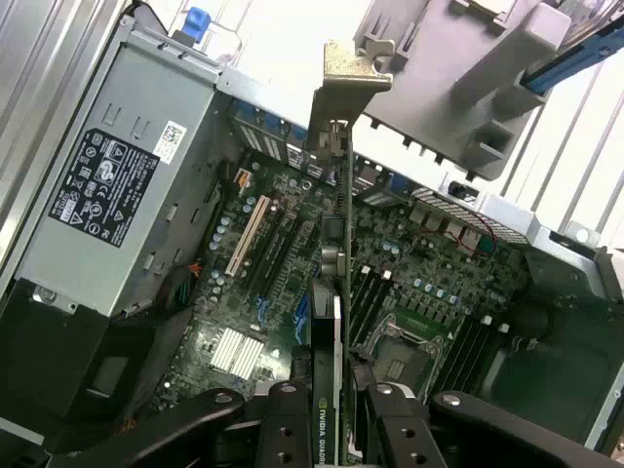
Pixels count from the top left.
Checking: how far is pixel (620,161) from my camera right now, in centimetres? 39.8cm
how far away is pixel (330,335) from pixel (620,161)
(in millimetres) 428mm
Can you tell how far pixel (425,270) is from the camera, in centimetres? 39.9cm
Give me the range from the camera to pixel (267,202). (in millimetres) 394mm
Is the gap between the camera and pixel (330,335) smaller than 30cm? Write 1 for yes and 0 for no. 1
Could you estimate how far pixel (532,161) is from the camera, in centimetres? 39.8cm
